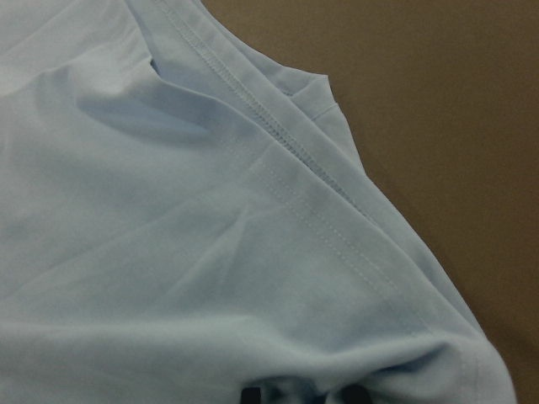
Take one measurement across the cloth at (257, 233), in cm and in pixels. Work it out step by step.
Physical size ≈ 17.4 cm
Edges: (257, 52), (257, 385)
Apparent size = 385 - 52 = 333 px
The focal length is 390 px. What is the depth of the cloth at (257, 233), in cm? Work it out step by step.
Depth = focal length × physical size / apparent size = 390 × 17.4 / 333 = 20.4 cm
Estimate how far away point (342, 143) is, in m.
0.193
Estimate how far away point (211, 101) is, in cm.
21.9
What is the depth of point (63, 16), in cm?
27.1
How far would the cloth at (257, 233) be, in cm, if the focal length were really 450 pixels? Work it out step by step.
Depth = focal length × physical size / apparent size = 450 × 17.4 / 333 = 23.5 cm
